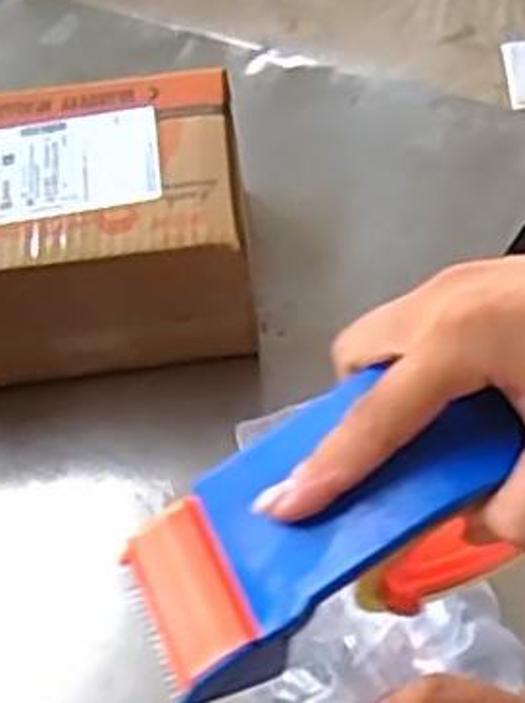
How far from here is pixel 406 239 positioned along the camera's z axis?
751 millimetres

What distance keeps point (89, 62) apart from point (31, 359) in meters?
0.33

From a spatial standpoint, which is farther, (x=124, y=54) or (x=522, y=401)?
(x=124, y=54)

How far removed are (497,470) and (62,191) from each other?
1.206 feet

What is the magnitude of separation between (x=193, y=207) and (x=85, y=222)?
0.06 meters

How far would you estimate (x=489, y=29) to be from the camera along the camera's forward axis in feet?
3.01

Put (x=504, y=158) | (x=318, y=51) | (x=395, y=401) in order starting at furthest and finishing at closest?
(x=318, y=51)
(x=504, y=158)
(x=395, y=401)

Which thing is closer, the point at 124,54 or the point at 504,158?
the point at 504,158

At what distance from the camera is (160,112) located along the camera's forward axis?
0.68 m

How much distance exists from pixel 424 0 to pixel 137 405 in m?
0.47

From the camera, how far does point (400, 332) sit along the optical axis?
0.39 m

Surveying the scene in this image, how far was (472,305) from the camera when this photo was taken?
0.36 meters

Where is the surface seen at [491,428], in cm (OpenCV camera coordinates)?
(7.2, 2.4, 36.4)

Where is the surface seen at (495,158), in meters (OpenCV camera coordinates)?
(0.165, -0.136, 0.792)

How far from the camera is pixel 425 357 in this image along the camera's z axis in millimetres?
358

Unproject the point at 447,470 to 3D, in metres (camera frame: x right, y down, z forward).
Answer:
(0.059, 0.037, 0.367)

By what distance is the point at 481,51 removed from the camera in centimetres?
90.5

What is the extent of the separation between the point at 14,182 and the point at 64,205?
3.8cm

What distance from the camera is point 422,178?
78.6 cm

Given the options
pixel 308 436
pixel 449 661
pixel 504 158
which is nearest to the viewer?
pixel 308 436

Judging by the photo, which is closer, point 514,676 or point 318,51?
point 514,676

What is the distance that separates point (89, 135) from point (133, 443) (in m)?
0.19

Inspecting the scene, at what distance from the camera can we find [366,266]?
2.425 ft
